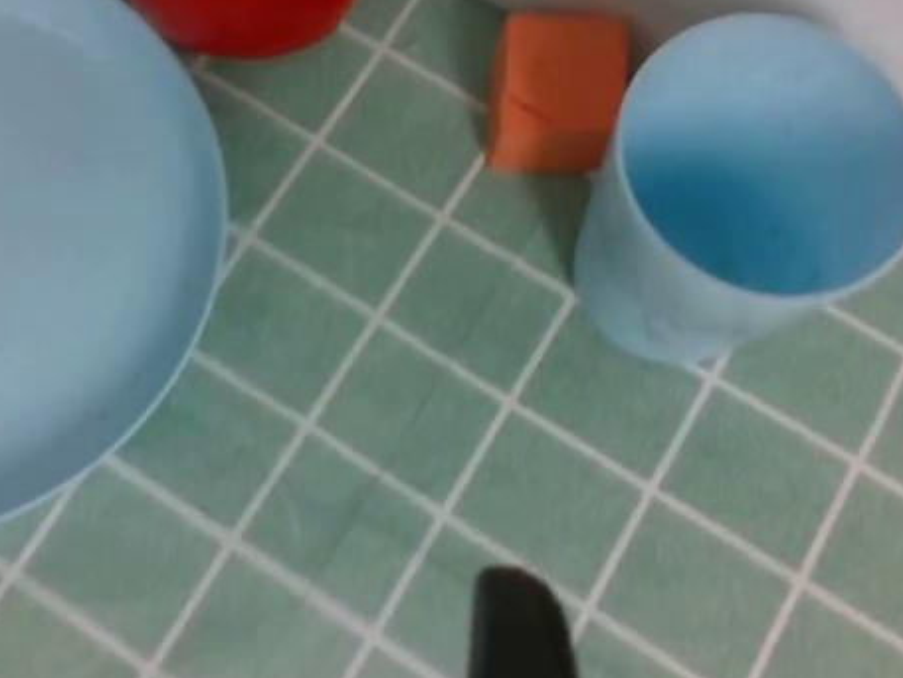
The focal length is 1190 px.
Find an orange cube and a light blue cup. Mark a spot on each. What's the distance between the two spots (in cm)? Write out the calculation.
Orange cube: at (557, 90), depth ~ 39.1 cm
Light blue cup: at (761, 185), depth ~ 39.0 cm
Offset across the image ~ 7.3 cm
Depth offset = 39.1 - 39.0 = 0.1 cm
Straight-line distance = sqrt(offset across the image**2 + depth offset**2) = sqrt(7.3**2 + 0.1**2) = 7.3 cm
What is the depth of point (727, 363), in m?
0.39
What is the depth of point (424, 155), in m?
0.41
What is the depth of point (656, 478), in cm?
37.8
